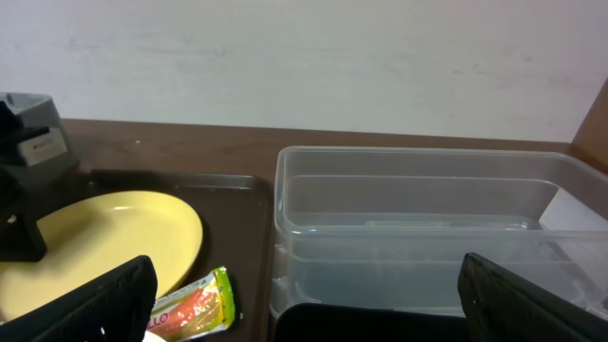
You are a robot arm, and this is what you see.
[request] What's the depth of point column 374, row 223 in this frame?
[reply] approximately 15.2in
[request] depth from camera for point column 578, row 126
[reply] approximately 24.1in
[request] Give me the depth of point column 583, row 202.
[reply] approximately 13.1in
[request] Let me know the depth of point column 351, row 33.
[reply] approximately 21.0in
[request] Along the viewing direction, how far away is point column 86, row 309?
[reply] approximately 2.7in
